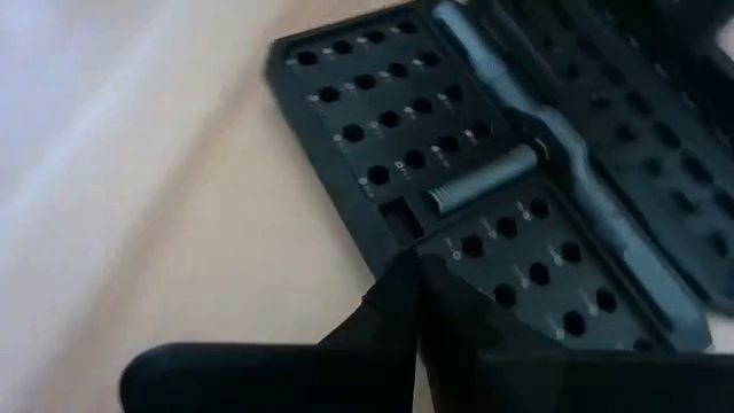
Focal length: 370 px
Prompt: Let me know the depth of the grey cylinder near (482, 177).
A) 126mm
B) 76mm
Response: A

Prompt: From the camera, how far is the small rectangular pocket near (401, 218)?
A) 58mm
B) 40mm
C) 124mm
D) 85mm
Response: C

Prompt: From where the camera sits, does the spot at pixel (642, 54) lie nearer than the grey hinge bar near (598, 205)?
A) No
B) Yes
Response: A

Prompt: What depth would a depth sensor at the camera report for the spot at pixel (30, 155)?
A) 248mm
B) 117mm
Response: B

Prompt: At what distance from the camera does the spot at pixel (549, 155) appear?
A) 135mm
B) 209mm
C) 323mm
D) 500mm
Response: A

